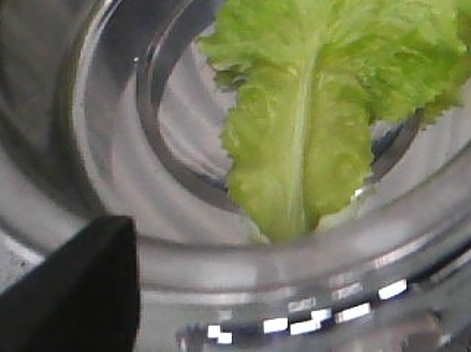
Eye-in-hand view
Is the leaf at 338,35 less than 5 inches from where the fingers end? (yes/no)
No
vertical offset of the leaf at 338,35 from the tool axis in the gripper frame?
Down: 0.9 inches
